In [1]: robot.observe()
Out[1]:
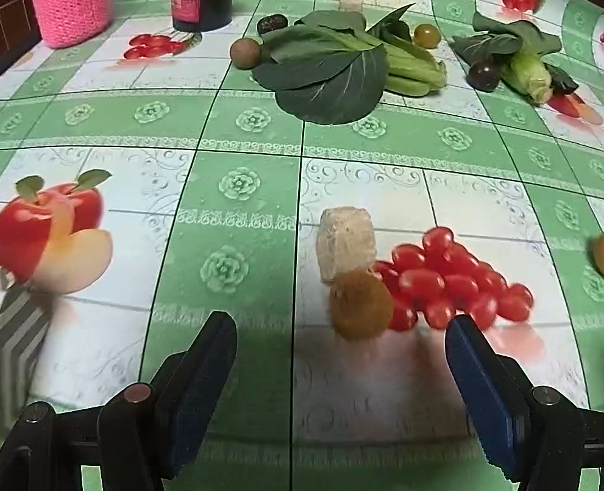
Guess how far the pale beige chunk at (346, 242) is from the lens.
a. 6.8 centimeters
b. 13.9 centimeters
b.
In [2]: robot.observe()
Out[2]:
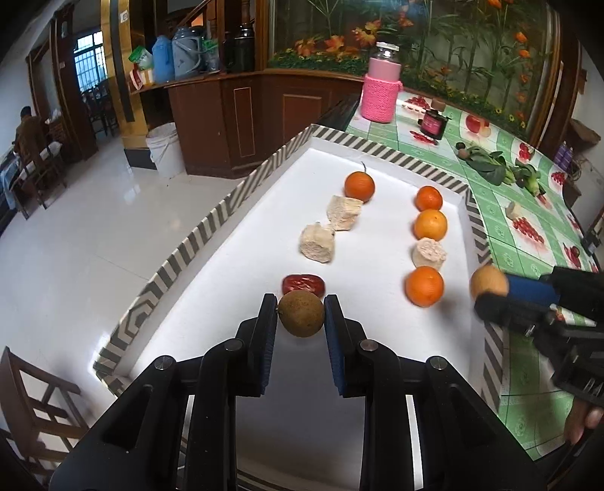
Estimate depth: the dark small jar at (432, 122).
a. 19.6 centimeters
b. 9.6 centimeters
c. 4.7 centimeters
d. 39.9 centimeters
d.
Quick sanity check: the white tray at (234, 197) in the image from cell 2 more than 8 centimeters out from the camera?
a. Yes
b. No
a.
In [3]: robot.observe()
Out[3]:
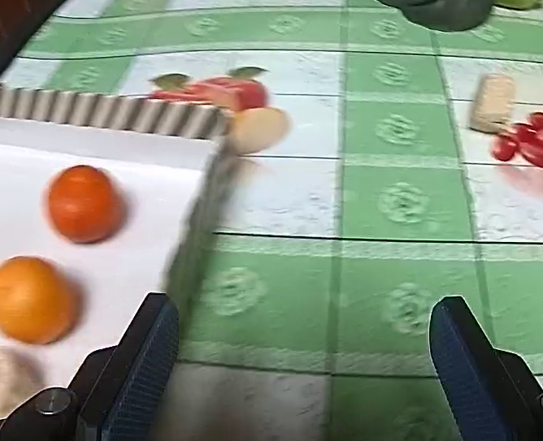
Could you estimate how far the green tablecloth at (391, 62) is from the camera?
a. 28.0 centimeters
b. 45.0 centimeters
a.
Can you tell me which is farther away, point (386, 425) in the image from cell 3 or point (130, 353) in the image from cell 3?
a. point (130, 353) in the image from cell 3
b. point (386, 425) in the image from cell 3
b.
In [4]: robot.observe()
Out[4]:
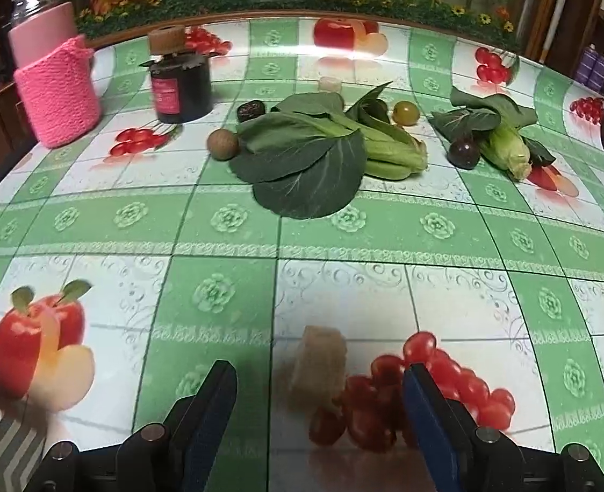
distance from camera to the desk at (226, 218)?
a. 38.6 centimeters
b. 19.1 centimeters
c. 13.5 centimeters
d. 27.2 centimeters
b.
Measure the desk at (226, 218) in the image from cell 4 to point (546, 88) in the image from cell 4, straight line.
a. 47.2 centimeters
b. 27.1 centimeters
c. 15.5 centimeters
a.
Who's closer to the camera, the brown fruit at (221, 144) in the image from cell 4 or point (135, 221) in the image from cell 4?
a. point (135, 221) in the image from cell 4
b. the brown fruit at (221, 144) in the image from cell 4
a.
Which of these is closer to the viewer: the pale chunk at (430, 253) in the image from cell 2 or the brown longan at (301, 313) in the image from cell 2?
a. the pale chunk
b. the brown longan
b.
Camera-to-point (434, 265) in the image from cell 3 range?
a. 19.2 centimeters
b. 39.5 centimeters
a.
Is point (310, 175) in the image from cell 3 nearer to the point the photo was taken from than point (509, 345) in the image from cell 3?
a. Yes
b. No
b.
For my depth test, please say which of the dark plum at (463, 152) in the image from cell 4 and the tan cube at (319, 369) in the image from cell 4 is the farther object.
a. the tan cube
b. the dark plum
b.
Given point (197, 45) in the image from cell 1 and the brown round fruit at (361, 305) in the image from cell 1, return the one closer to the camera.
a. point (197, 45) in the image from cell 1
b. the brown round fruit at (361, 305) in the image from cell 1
b.
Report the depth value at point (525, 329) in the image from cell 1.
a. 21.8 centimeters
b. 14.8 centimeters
b.
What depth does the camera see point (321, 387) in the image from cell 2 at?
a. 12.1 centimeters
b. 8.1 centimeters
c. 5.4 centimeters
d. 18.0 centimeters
a.
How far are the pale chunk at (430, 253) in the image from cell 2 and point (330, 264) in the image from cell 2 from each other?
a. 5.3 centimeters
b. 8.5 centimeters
b.
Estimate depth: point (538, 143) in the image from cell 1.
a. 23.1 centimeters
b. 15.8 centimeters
a.
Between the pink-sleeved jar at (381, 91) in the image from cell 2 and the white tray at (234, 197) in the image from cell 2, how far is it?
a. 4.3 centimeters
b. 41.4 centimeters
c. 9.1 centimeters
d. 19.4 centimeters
b.
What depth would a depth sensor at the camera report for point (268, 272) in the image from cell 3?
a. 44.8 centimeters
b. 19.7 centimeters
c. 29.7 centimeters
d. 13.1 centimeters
b.
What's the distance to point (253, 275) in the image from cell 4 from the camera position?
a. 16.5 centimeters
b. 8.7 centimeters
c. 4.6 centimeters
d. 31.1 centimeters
a.
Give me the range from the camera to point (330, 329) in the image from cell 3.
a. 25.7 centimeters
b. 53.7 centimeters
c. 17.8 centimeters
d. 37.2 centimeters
c.
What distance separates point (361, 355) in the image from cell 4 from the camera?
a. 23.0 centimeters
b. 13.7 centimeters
b.
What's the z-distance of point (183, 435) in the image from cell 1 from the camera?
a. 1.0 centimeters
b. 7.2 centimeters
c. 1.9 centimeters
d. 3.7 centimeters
b.
